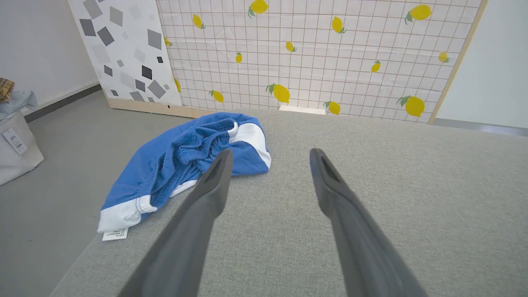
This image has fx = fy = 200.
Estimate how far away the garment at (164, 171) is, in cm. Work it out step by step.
Actual size ≈ 21.9 cm
Edges: (108, 194), (263, 132)
Size in the image = √((263 - 108)² + (194 - 132)²) = 167 px
Depth = focal length · actual size / size in the image = 200 · 21.9 / 167 = 26.2 cm
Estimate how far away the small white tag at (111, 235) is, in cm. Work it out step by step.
Actual size ≈ 2.9 cm
Edges: (102, 237), (127, 232)
Size in the image = √((127 - 102)² + (237 - 232)²) = 25 px
Depth = focal length · actual size / size in the image = 200 · 2.9 / 25 = 23.2 cm
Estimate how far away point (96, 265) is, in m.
0.212
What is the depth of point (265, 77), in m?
0.933
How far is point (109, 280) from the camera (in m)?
0.196
